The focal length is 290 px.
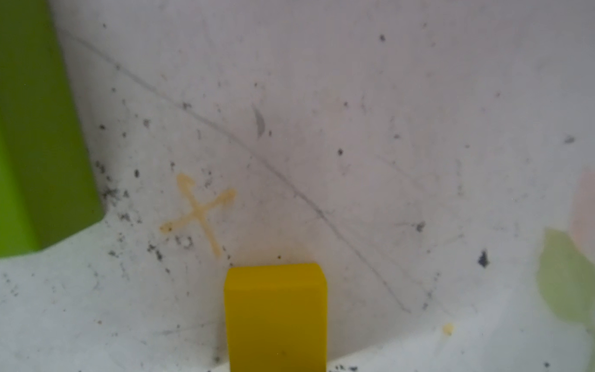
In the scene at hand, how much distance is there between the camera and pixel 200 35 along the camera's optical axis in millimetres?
83

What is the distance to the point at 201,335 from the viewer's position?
93mm

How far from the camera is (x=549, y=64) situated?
0.10 meters

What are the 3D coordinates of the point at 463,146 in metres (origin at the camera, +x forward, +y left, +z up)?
(0.097, -0.050, 0.010)

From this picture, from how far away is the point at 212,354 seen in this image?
0.10 metres

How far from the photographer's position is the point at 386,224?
9.7 cm

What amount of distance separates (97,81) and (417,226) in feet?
0.34

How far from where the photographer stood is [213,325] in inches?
3.68

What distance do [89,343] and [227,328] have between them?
0.179ft

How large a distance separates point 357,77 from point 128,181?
0.07m

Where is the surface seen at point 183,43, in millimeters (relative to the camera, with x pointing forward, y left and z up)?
(82, 32, 36)

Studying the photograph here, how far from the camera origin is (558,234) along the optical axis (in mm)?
106

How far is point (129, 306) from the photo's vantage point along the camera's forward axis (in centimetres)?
8.9

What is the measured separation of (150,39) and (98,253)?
0.06 meters

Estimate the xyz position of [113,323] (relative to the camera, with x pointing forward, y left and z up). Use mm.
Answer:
(89, 63, -44)

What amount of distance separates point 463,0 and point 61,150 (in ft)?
0.37

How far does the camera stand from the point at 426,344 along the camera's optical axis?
10.5 centimetres

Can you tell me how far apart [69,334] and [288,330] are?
0.251 ft
